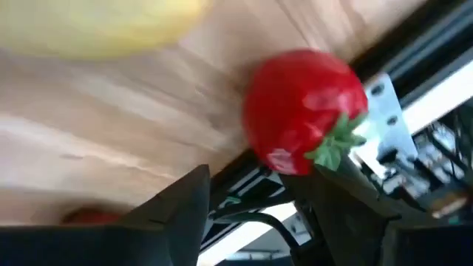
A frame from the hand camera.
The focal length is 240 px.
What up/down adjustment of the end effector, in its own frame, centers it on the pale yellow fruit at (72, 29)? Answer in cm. up 6.2 cm
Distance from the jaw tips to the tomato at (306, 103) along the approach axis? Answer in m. approximately 0.014 m
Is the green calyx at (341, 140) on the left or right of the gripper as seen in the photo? right
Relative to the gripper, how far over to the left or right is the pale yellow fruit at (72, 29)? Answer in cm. left 8.4 cm
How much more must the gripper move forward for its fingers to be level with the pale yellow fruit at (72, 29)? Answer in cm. approximately 1.7 cm
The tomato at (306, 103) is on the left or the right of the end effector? right
